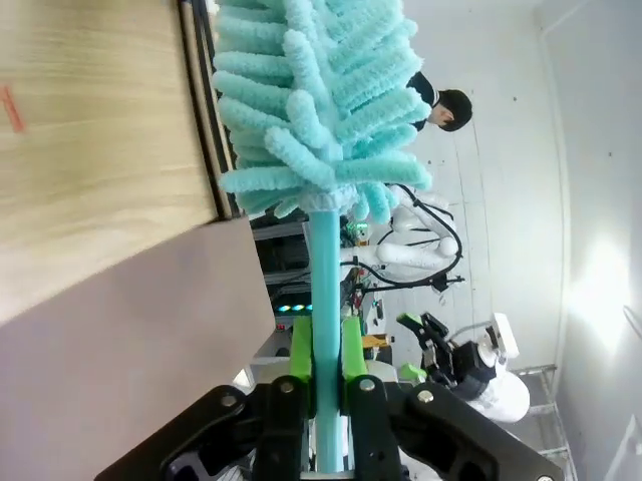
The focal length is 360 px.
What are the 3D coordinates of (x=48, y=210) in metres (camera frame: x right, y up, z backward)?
(-0.132, 0.017, -0.141)

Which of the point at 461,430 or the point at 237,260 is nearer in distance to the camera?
the point at 461,430

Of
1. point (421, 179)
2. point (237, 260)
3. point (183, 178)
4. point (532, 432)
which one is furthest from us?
point (532, 432)

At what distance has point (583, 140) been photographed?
2.187 meters

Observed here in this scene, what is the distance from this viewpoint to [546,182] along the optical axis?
2.790 meters

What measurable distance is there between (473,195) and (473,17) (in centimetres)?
164.4

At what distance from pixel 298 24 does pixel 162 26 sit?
0.191 meters

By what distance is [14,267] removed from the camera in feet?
0.395

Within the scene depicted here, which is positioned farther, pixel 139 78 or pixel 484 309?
pixel 484 309

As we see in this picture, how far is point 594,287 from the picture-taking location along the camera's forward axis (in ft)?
7.584

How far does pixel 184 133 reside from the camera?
0.246m

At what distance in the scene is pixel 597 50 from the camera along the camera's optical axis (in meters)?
1.597

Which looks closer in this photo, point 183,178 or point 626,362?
point 183,178

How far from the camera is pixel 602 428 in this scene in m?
1.961

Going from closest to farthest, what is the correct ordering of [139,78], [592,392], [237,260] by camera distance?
[139,78] → [237,260] → [592,392]

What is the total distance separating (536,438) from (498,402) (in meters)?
3.064

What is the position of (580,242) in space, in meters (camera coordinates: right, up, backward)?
(2.183, 0.039, -2.544)

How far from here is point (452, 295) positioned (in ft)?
11.232

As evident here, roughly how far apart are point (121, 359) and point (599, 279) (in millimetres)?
2979

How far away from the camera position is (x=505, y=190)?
2.965 meters

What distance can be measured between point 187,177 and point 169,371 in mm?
516

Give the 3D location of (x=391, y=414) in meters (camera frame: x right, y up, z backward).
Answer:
(0.020, -0.048, -0.096)

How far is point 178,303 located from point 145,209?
526mm
